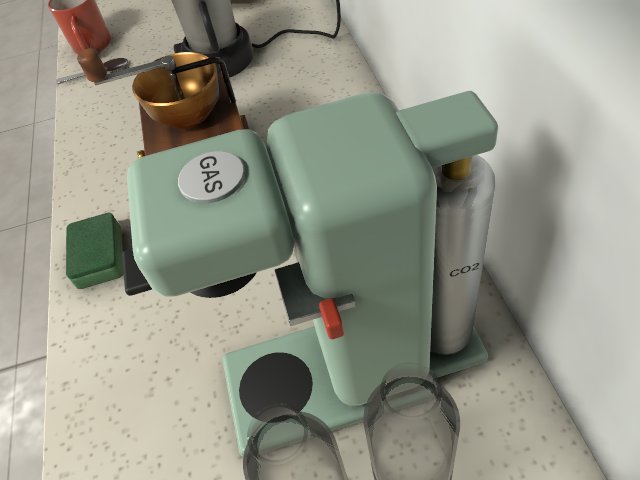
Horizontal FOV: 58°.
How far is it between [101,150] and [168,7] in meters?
0.420

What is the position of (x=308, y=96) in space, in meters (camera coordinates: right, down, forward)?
(-0.019, -0.234, 0.945)

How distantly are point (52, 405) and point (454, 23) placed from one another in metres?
0.603

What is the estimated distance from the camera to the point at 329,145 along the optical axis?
382mm

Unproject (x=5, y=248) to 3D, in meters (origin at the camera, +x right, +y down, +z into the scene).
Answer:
(-1.119, 0.030, 2.061)

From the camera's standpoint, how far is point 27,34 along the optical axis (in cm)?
298.3

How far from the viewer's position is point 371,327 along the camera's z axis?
0.467 meters

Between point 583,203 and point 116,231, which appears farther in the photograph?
point 116,231

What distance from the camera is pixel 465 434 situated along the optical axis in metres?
0.580

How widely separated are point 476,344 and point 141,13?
96.4cm

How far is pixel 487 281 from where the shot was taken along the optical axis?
68.6 cm

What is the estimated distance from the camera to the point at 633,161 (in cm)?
36.9

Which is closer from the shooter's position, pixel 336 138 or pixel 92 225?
pixel 336 138

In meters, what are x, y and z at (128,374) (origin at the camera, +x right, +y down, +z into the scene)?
(-0.222, 0.156, 0.672)

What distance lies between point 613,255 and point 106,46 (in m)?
1.008

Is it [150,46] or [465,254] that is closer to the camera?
[465,254]

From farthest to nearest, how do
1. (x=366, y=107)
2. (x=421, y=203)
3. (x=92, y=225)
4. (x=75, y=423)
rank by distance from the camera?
(x=92, y=225), (x=75, y=423), (x=366, y=107), (x=421, y=203)

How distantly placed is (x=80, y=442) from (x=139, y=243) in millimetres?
381

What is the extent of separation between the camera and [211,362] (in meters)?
0.667

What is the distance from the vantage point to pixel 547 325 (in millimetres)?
574

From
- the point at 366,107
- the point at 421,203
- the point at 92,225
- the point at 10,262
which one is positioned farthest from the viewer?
the point at 10,262

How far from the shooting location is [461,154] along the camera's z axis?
0.391 meters

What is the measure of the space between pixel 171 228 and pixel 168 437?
34.9 cm
